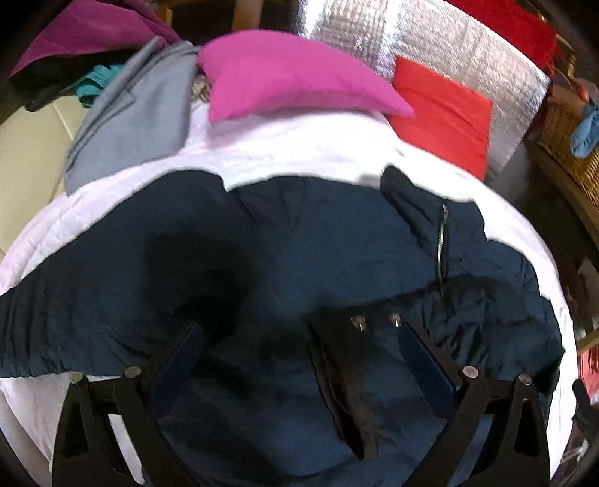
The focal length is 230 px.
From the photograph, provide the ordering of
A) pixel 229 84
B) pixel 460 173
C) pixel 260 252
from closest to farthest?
pixel 260 252 → pixel 229 84 → pixel 460 173

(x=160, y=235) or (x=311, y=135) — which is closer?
(x=160, y=235)

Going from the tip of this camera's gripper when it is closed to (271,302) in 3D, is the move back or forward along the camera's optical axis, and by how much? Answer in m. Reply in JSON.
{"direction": "forward", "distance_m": 0.044}

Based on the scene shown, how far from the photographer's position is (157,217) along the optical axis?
15.8cm

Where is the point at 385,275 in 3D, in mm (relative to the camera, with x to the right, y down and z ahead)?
(86, 18, 220)

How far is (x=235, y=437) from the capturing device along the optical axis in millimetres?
114

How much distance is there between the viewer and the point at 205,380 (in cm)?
13.3

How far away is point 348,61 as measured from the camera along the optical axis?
1.017 feet

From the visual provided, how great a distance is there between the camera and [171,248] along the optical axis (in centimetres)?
15.0

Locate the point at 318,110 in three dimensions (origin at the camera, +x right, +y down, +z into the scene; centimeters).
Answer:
(3.6, -27.7, 37.1)

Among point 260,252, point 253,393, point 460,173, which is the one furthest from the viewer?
point 460,173

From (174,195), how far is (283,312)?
0.439 ft

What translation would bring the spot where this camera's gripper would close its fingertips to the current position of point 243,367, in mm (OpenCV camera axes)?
(-39, 42, 13)

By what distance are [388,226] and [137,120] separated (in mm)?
453

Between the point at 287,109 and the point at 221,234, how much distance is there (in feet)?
1.065

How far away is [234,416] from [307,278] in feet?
0.411

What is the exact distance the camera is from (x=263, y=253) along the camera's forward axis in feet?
0.631

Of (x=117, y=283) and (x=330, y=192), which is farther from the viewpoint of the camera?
(x=330, y=192)

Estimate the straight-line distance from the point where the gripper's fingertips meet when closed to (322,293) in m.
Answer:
0.065

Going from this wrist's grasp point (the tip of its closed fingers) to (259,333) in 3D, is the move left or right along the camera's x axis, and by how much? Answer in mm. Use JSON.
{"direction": "left", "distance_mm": 29}

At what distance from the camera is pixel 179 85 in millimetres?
316

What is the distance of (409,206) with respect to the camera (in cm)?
25.5

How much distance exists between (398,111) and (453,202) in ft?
0.793

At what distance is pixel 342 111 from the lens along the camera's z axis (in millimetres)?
378

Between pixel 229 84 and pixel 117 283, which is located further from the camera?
pixel 229 84

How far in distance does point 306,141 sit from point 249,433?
0.427 m

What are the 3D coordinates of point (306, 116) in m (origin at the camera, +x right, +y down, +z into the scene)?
(0.012, -0.262, 0.374)
